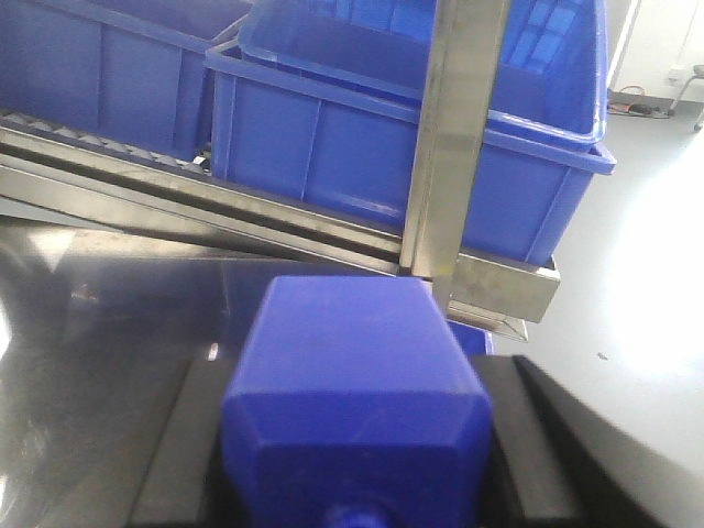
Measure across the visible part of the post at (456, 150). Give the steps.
Physical size ≈ 6.2 cm
Opposite edges: (417, 143), (479, 155)
Size in pixels = sqrt((479 - 417)^2 + (155 - 143)^2) = 63 px
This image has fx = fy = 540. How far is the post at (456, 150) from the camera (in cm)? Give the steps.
Distance from the camera = focal length * physical size / size in pixels = 540 * 6.2 / 63 = 53.1 cm
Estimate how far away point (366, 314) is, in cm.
10.4
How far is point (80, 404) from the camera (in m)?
0.407
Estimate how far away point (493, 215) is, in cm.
62.6
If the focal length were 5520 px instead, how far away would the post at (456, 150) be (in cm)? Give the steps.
Distance from the camera = focal length * physical size / size in pixels = 5520 * 6.2 / 63 = 543.2 cm
